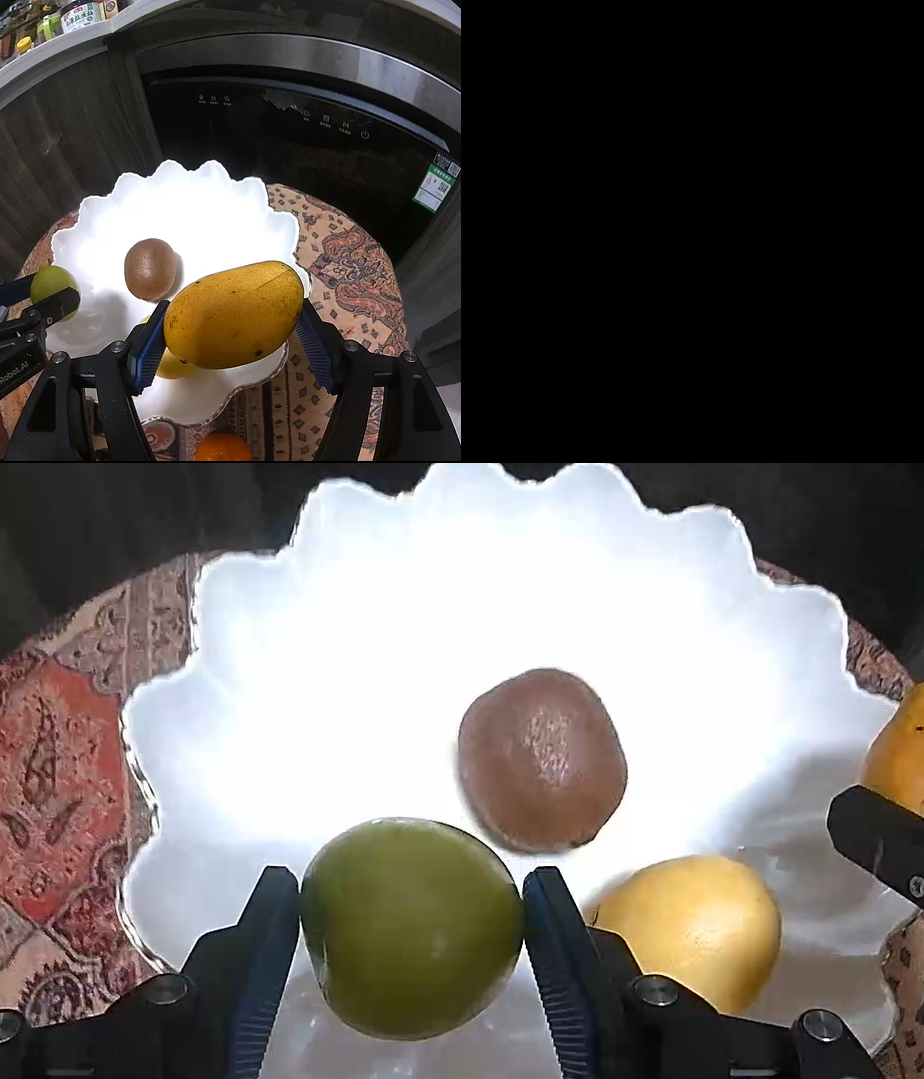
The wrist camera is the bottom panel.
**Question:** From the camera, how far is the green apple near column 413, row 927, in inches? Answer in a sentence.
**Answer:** It's 3.8 in away.

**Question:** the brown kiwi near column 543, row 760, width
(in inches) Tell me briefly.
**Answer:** Probably around 2.3 in.

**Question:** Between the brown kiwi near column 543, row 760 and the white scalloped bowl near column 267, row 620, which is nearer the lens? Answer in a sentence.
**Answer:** The brown kiwi is closer.

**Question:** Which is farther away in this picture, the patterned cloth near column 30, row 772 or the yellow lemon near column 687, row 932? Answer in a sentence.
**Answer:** The patterned cloth is further.

